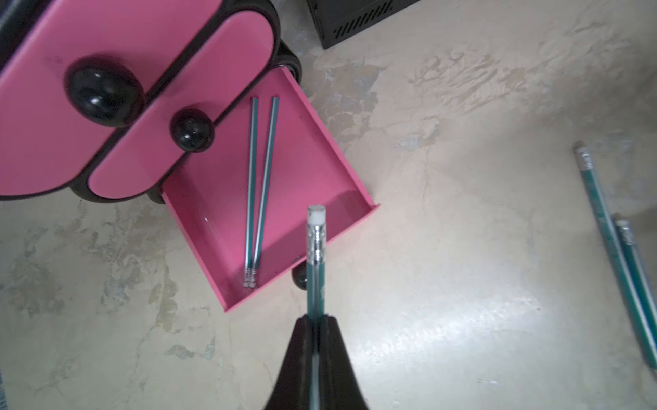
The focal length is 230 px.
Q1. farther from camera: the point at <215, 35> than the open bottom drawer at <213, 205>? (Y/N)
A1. N

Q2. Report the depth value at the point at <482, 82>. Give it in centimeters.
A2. 21.0

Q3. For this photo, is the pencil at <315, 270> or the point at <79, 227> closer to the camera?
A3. pencil at <315, 270>

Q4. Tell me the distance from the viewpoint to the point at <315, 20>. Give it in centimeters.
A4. 20.8

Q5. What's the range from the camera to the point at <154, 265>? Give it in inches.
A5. 11.2

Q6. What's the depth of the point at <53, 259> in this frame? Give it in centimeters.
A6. 32.3

